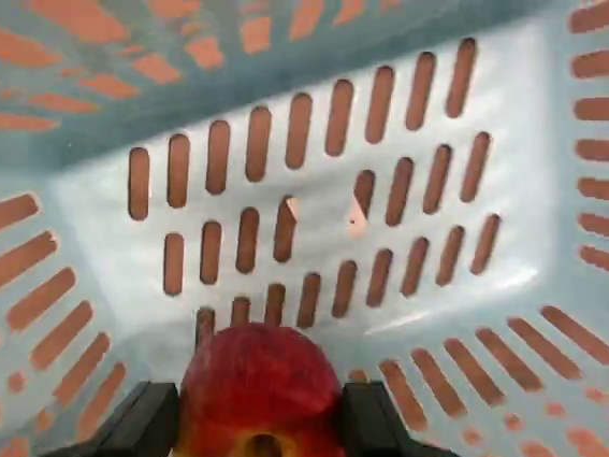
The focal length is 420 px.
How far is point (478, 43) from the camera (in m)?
0.207
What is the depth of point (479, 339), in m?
0.233
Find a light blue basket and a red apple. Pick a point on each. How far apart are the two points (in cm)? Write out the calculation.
Light blue basket: pixel (296, 215), depth ≈ 23.0 cm
Red apple: pixel (258, 414), depth ≈ 12.1 cm
Offset across the image ≈ 7.2 cm
Depth offset = 23.0 - 12.1 = 10.9 cm
Total distance = √(offset across the image² + depth offset²) = √(7.2² + 10.9²) = 13.1 cm
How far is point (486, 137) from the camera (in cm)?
22.3
